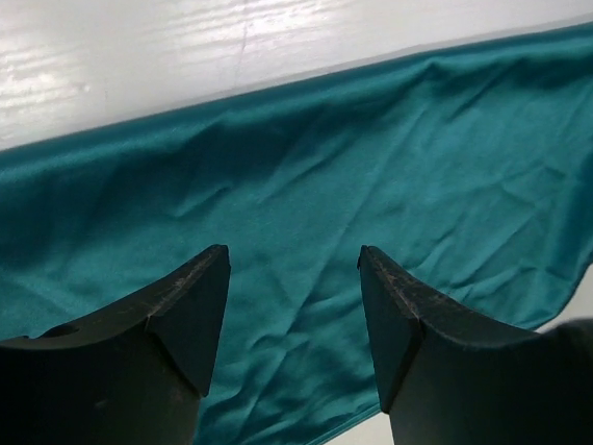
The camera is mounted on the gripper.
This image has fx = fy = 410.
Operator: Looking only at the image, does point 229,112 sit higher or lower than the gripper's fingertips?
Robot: higher
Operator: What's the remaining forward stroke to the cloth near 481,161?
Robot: approx. 4.2 inches
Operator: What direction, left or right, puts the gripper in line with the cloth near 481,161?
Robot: right
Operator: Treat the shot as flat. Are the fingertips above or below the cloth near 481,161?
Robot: below
